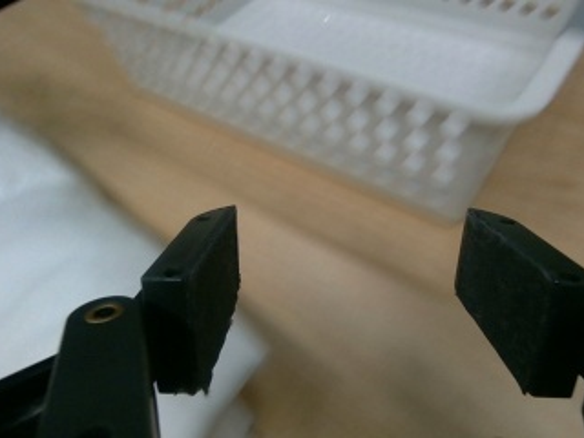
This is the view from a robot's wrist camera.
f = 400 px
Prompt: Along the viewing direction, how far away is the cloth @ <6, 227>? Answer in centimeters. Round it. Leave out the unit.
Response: 24

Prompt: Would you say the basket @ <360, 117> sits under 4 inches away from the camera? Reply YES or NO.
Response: NO

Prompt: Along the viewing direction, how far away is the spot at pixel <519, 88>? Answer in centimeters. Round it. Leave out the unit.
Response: 26

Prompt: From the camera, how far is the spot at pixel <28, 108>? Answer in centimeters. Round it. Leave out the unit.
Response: 32

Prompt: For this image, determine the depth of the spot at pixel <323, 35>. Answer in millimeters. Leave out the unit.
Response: 331

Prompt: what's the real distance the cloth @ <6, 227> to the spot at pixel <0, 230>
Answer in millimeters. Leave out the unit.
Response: 3

